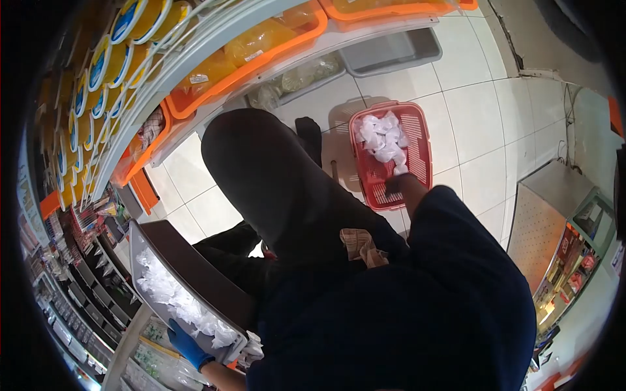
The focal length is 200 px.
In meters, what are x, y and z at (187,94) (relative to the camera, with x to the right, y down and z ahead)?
(-0.263, -0.193, 0.282)

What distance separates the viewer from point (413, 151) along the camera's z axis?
0.805 meters

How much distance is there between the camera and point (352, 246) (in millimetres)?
339

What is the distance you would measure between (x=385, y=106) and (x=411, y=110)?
0.124 meters

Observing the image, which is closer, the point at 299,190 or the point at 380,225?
the point at 299,190

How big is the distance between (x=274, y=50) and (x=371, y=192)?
2.287 feet

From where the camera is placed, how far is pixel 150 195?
3.098 ft

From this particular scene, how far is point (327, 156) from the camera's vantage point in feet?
2.928

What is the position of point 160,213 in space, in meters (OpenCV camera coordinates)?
(-1.144, 0.129, 1.050)

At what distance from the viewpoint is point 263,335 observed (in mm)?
345

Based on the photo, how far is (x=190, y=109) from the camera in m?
0.270

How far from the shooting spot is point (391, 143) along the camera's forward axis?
0.823m

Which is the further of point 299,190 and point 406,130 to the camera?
point 406,130

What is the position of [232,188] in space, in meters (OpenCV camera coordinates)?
(-0.170, -0.013, 0.342)

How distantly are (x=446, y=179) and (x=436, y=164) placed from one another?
0.118m

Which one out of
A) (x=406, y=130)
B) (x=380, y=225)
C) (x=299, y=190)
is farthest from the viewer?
(x=406, y=130)

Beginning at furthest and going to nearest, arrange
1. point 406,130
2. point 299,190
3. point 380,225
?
point 406,130 → point 380,225 → point 299,190

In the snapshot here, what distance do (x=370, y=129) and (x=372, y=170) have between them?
0.665ft

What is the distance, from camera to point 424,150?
683 mm

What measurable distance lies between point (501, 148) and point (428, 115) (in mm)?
560

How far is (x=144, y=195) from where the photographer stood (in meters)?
0.907

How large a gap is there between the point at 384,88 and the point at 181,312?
43.28 inches
